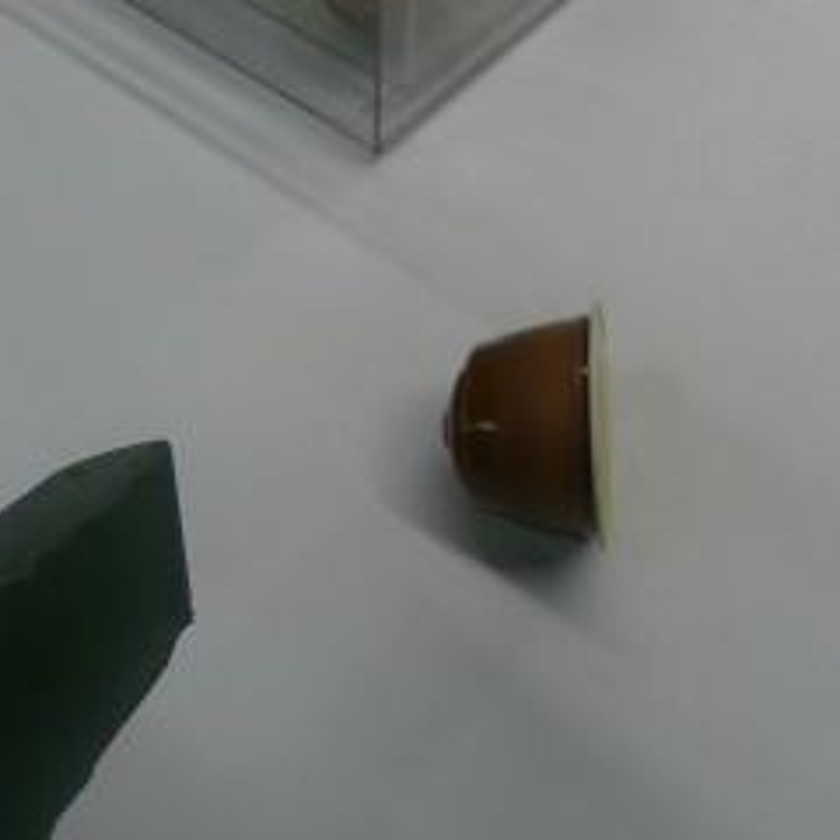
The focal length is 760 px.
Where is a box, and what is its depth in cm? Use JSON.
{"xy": [379, 61], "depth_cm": 21.0}
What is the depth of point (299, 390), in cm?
19.0
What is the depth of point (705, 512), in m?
0.187
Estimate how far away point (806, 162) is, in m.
0.254
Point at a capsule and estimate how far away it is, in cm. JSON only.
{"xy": [537, 425], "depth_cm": 14.9}
